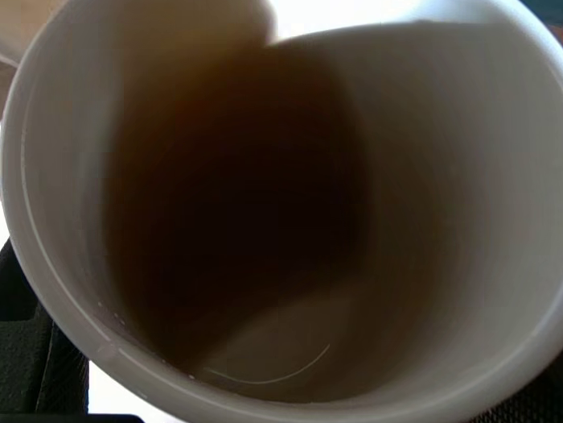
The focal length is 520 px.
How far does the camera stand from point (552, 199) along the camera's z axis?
6.8 cm

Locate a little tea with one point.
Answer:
[268, 358]

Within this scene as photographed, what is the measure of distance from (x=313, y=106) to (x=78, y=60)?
49mm

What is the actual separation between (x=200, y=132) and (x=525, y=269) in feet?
0.210

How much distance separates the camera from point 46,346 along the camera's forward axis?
6.3 centimetres

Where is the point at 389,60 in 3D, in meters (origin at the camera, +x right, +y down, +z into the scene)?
(0.018, -0.026, 0.088)

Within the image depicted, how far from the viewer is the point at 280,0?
8.4cm

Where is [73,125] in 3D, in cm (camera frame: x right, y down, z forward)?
(-3.0, -1.2, 7.1)

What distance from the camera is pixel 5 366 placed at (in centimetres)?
5.9

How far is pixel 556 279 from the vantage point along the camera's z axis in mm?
61

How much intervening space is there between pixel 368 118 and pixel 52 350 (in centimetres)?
6.8

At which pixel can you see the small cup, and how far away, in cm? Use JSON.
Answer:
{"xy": [307, 176], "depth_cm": 11.7}

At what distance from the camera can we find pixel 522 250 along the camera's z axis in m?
0.071

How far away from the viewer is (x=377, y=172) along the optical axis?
0.350ft

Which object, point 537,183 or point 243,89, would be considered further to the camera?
point 243,89

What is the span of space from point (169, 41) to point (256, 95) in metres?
0.024

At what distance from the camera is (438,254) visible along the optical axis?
9.4 centimetres

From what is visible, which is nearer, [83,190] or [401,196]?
[83,190]
